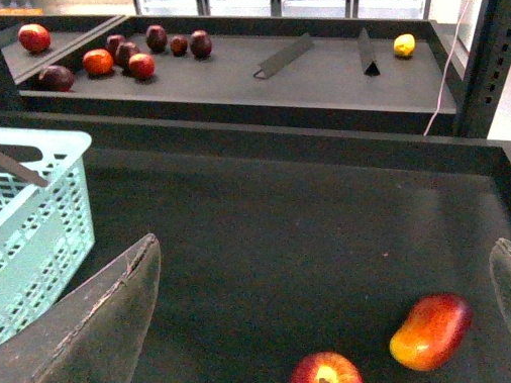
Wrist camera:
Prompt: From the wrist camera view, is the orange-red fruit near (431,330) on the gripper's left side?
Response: no

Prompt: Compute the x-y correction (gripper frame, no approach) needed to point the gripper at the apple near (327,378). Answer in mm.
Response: 27 mm to the right and 320 mm down

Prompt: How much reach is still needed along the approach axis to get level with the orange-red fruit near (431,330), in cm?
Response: 22.1 cm

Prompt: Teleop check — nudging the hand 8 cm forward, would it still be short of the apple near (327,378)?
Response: yes

